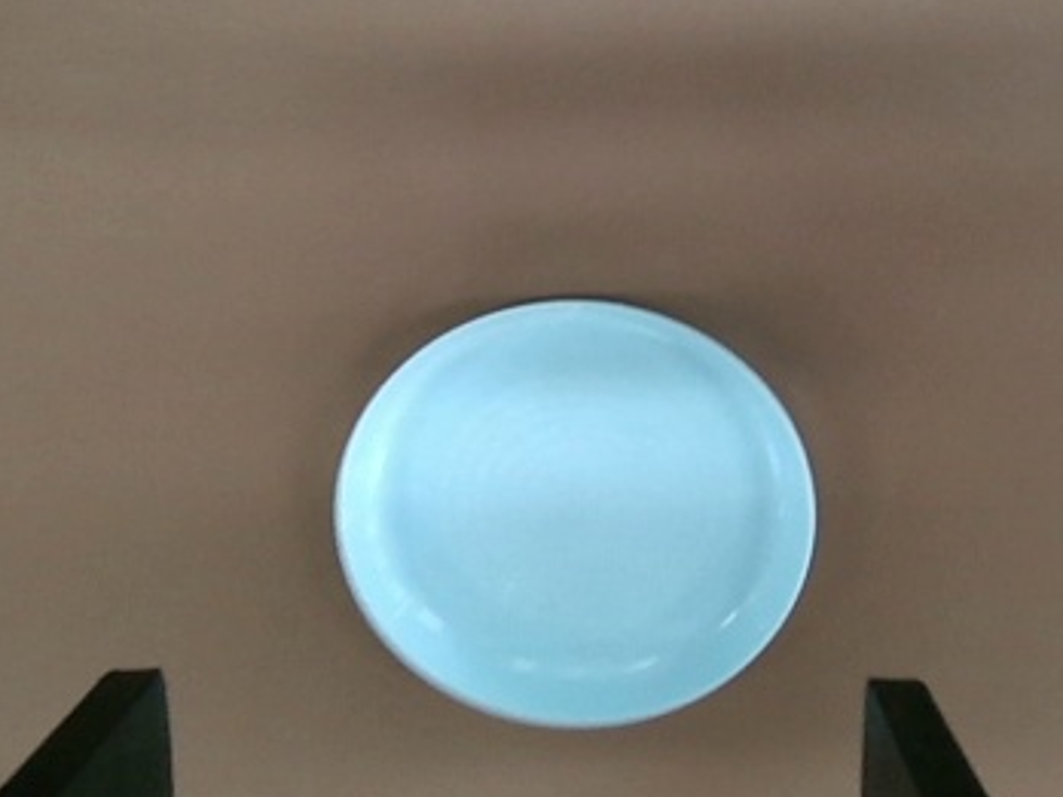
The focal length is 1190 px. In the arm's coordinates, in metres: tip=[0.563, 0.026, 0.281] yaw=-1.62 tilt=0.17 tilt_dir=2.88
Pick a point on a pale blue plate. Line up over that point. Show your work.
Pale blue plate: pixel (575, 505)
Where the gripper would land: (596, 222)
Gap right in the picture ≈ -0.009 m
Gap up in the picture ≈ -0.114 m
Picture right, in the arm's axes = (cos(yaw), sin(yaw)) = (cos(-1.62), sin(-1.62)) = (-0.049, -0.999)
Picture up, in the arm's axes = (-sin(yaw), cos(yaw)) = (0.999, -0.049)
Move = gap right × picture right + gap up × picture up = -0.009 × (-0.049, -0.999) + (-0.114) × (0.999, -0.049) = (-0.113, 0.015) m
Goal = tip + move = (0.563, 0.026) + (-0.113, 0.015) = (0.450, 0.041) m
Length of the move = √((-0.113)² + 0.015²) = 0.114 m
Lined up to begin with (within 0.02 m)? 0.114 ≥ 0.02, so no
